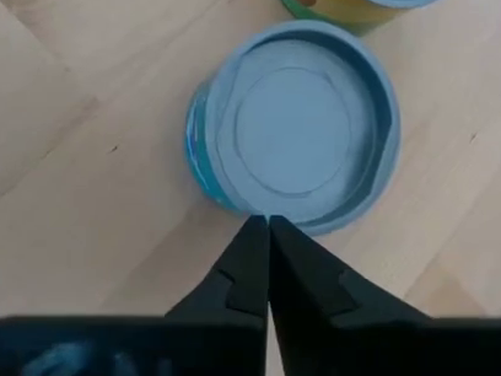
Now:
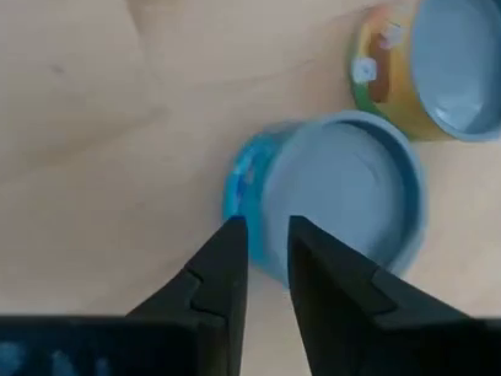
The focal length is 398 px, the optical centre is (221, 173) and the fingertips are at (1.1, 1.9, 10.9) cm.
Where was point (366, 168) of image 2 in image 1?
[319, 79]
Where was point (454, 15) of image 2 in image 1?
out of view
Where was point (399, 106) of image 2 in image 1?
[332, 2]
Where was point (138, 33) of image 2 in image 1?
[35, 36]
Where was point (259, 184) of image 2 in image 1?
[202, 139]
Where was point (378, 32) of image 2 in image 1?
out of view
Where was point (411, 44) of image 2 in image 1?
out of view
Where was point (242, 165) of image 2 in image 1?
[189, 123]
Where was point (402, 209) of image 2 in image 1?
[371, 106]
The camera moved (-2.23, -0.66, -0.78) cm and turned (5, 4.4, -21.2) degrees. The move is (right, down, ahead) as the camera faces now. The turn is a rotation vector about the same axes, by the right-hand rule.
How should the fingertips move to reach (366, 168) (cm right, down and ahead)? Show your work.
Same point in image 1: (319, 79)
Lens distortion: small
Without the rotation = (319, 79) rotated by (-5, -4.4, 21.2) degrees = (307, 150)
Disparity in x = 307 - 366 = -59 px
Pixels from centre = 307 - 221 = 86 px
Depth = (focal length * move right - pixels from centre * move ahead) / disparity = (398 * (-2.23) - 86 * (-0.78)) / (-59) = (-887.54 - (-67.08)) / (-59) = -820.46 / (-59) = 13.9 cm
Right of the camera = (x - centre x) * depth / focal length = (366 - 221) * 13.9 / 398 = 5.1 cm
Down from the camera = (y - centre y) * depth / focal length = (168 - 173) * 13.9 / 398 = -0.2 cm
From the fingertips = (right, down, depth) - fingertips = (5.1, -0.2, 13.9) - (1.1, 1.9, 10.9) = (4.0, -2.1, 3.0) cm
Between the fingers? no
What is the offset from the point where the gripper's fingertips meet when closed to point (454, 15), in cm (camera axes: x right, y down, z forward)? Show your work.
Same point in image 1: out of view, so can't triangulate
Depth ~ 15.0 cm
Right of the camera = (x - centre x) * depth / focal length = (454 - 221) * 15.0 / 398 = 8.8 cm
Down from the camera = (y - centre y) * depth / focal length = (15 - 173) * 15.0 / 398 = -6.0 cm
From the fingertips = (right, down, depth) - fingertips = (8.8, -6.0, 15.0) - (1.1, 1.9, 10.9) = (7.7, -7.9, 4.1) cm
Between the fingers? no
